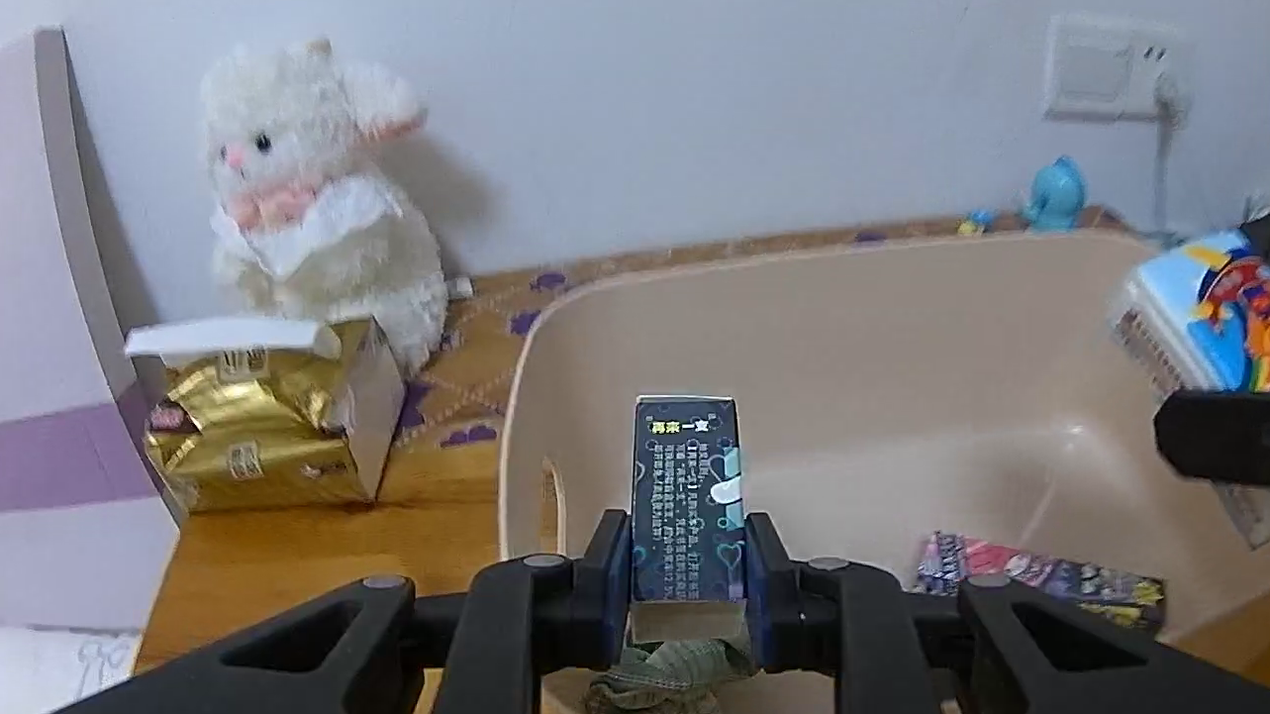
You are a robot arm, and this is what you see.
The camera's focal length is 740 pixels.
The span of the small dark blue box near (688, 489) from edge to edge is 22 mm.
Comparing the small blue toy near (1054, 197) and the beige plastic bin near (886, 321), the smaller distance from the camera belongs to the beige plastic bin.
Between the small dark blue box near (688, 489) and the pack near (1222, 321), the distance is 117 mm.
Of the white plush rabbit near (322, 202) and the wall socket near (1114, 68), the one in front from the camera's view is the white plush rabbit.
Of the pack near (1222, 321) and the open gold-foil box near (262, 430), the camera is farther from the open gold-foil box.
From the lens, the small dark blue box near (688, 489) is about 145 mm away.
